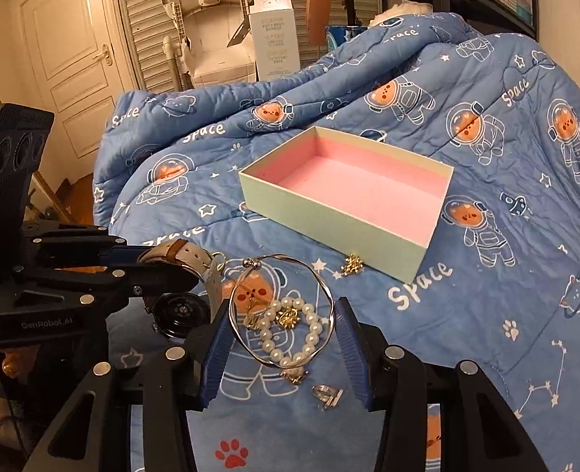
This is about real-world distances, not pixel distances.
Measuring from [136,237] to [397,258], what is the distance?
27.9 cm

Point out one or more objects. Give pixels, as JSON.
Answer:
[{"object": "silver bangle", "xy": [282, 311]}]

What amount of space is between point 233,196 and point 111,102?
2.075 metres

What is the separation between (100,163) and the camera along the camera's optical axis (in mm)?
356

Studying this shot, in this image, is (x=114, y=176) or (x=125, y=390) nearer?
(x=125, y=390)

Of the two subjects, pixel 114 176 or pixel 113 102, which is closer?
pixel 114 176

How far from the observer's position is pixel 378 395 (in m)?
0.064

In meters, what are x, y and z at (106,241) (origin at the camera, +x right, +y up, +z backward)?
(-0.117, -0.004, -0.136)

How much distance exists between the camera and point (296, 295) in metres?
0.212

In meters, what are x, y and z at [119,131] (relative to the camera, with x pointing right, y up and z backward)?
(-0.297, 0.182, -0.355)

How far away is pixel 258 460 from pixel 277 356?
0.257 ft

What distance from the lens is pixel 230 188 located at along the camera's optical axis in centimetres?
32.2

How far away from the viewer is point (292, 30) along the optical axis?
0.506 metres

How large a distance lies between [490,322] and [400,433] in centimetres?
19.7

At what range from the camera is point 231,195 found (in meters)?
0.313

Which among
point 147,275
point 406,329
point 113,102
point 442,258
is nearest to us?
point 147,275

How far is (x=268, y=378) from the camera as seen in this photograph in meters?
0.163

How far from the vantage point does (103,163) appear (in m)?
0.354
